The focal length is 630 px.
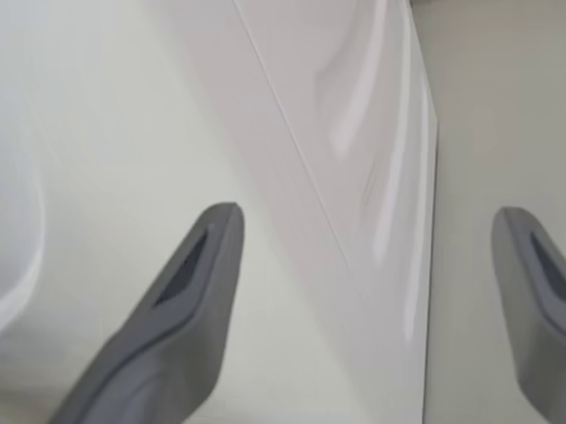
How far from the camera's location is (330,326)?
0.314 meters

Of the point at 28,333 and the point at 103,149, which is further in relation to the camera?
the point at 28,333

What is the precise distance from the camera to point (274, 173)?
0.264 metres

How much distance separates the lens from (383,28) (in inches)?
18.67

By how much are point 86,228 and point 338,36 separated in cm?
17.4

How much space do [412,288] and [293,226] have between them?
23.7 cm

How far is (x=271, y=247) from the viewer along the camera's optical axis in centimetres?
26.6

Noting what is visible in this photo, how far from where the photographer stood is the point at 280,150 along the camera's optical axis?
271 mm

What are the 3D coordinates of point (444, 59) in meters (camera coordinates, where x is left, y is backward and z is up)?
(-0.214, -0.808, 0.200)

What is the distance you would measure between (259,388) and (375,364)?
66mm

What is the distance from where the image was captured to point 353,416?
366mm

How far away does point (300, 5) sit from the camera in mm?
306

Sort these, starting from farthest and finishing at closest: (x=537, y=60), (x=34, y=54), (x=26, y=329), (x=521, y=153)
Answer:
(x=537, y=60) → (x=521, y=153) → (x=26, y=329) → (x=34, y=54)

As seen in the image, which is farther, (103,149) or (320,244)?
(320,244)

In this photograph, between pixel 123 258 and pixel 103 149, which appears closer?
pixel 103 149

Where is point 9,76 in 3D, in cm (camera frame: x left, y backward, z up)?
(9.5, -22.6, 4.8)

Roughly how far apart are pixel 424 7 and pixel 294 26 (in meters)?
0.692

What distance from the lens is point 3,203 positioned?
0.313 m

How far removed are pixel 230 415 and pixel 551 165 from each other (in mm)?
407

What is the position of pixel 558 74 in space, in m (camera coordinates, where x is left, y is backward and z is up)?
(-0.325, -0.708, 0.159)

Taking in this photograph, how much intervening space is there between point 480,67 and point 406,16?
23.1cm

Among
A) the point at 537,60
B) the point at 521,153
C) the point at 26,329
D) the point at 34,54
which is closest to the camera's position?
the point at 34,54

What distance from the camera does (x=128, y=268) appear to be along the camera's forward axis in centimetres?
30.0
